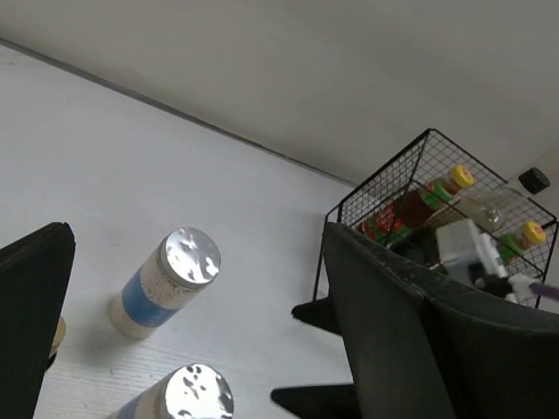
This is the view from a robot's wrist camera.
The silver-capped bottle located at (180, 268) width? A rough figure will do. The real width of the silver-capped bottle located at (180, 268) is roughly 5 cm.
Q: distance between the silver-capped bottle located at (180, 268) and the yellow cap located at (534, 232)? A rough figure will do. Measured point to point, the silver-capped bottle located at (180, 268) and the yellow cap located at (534, 232) are 52 cm apart.
